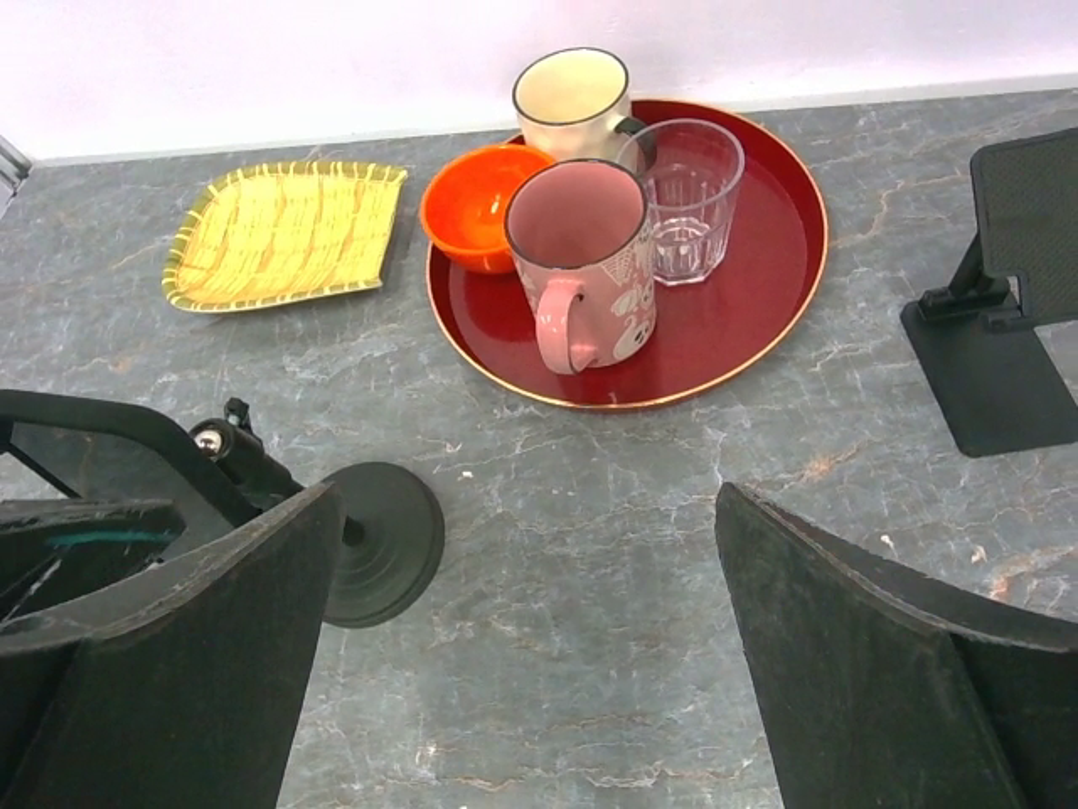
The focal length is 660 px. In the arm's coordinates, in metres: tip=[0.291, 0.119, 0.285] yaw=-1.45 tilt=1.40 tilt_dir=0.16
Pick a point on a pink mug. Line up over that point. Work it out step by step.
Pink mug: pixel (578, 231)
Spot straight below the gripper: (632, 673)
Error right in the picture ≈ -0.009 m
Error up in the picture ≈ 0.267 m
Picture right, in the arm's axes = (cos(yaw), sin(yaw)) = (cos(-1.45), sin(-1.45)) = (0.121, -0.993)
Picture up, in the arm's axes = (-sin(yaw), cos(yaw)) = (0.993, 0.121)
Move = error right × picture right + error up × picture up = -0.009 × (0.121, -0.993) + 0.267 × (0.993, 0.121) = (0.264, 0.041) m
New position = tip + move = (0.291, 0.119) + (0.264, 0.041) = (0.555, 0.160) m
Distance to move = √(0.264² + 0.041²) = 0.267 m
Lined up already (within 0.02 m)? 0.267 ≥ 0.02, so no
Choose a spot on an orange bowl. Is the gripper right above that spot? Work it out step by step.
Orange bowl: pixel (465, 198)
Spot straight below the gripper: (632, 673)
Error right in the picture ≈ -0.101 m
Error up in the picture ≈ 0.350 m
Picture right, in the arm's axes = (cos(yaw), sin(yaw)) = (cos(-1.45), sin(-1.45)) = (0.121, -0.993)
Picture up, in the arm's axes = (-sin(yaw), cos(yaw)) = (0.993, 0.121)
Move = error right × picture right + error up × picture up = -0.101 × (0.121, -0.993) + 0.350 × (0.993, 0.121) = (0.335, 0.143) m
New position = tip + move = (0.291, 0.119) + (0.335, 0.143) = (0.626, 0.262) m
Distance to move = √(0.335² + 0.143²) = 0.364 m
Lined up (within 0.02 m)? 0.364 ≥ 0.02, so no
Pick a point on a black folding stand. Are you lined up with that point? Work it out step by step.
Black folding stand: pixel (1004, 400)
Spot straight below the gripper: (632, 673)
Error right in the picture ≈ 0.241 m
Error up in the picture ≈ 0.147 m
Picture right, in the arm's axes = (cos(yaw), sin(yaw)) = (cos(-1.45), sin(-1.45)) = (0.121, -0.993)
Picture up, in the arm's axes = (-sin(yaw), cos(yaw)) = (0.993, 0.121)
Move = error right × picture right + error up × picture up = 0.241 × (0.121, -0.993) + 0.147 × (0.993, 0.121) = (0.175, -0.222) m
New position = tip + move = (0.291, 0.119) + (0.175, -0.222) = (0.466, -0.103) m
Distance to move = √(0.175² + (-0.222)²) = 0.283 m
Lined up (within 0.02 m)? 0.283 ≥ 0.02, so no
